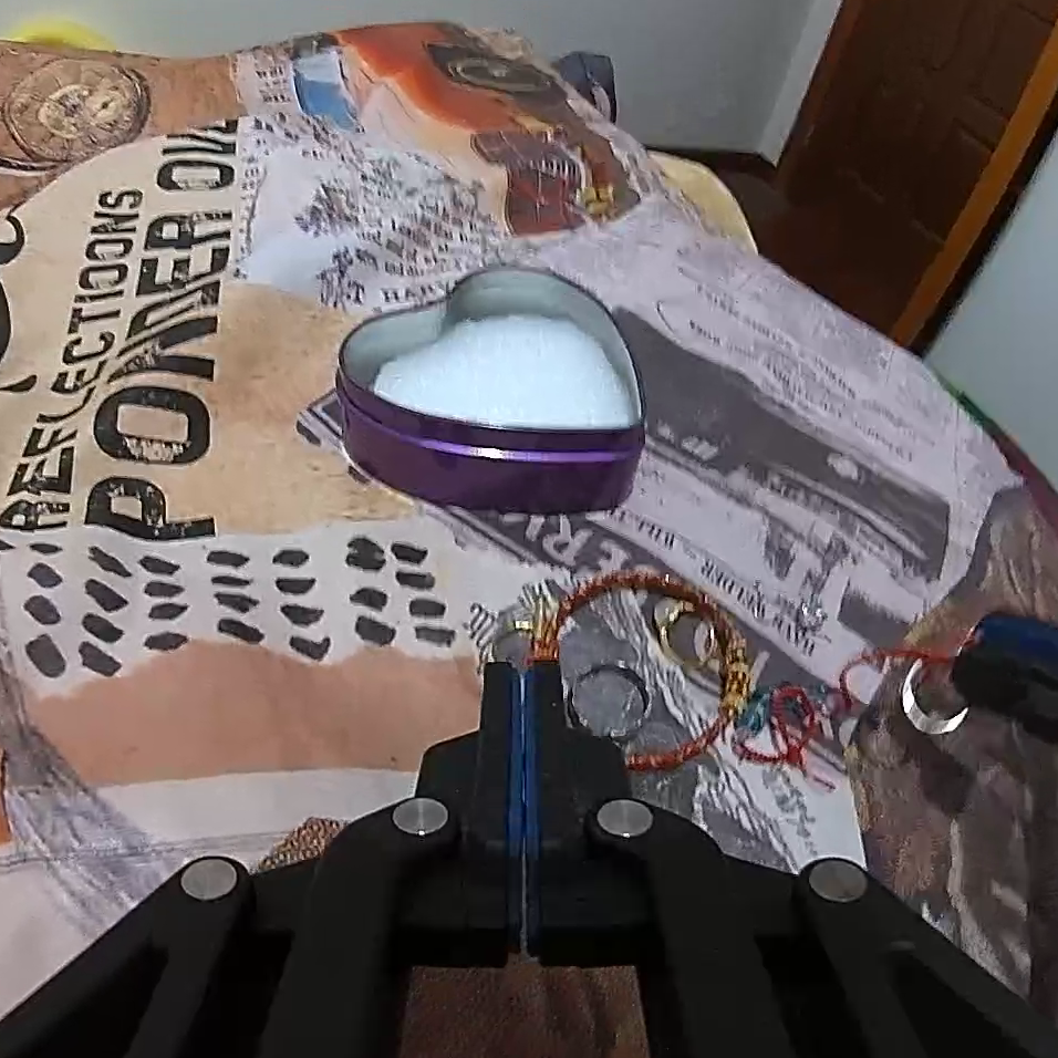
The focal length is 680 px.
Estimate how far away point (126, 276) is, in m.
0.244
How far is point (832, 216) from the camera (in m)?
1.823
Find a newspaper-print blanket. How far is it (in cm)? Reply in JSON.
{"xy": [71, 609], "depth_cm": 13.9}
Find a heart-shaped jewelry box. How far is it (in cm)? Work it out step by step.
Pixel: (441, 459)
Edges: (336, 390), (640, 390)
Apparent size = 640 - 336 = 304 px
True size ≈ 9.5 cm
Depth = focal length * true size / apparent size = 680 * 9.5 / 304 = 21.2 cm
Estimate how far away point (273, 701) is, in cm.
14.3
